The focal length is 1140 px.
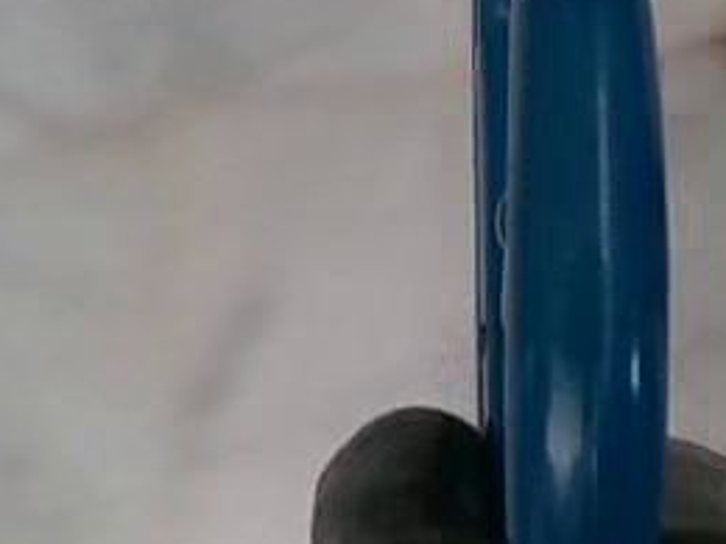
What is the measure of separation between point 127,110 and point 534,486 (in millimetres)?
766

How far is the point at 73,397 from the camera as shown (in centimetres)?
77.1

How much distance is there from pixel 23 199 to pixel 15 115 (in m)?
0.059

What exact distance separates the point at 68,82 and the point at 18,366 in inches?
7.75

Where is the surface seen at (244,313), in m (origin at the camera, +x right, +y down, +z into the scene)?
(-0.075, 0.028, 0.743)

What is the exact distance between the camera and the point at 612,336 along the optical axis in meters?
0.061

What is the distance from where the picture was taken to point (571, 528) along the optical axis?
2.36 inches

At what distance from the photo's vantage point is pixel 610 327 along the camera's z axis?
0.061 metres

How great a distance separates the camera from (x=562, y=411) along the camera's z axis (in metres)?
0.061

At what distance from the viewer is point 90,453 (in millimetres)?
760

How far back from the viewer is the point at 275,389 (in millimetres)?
723

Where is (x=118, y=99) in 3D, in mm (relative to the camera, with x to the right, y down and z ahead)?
(-163, -114, 803)

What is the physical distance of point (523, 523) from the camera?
0.062 m
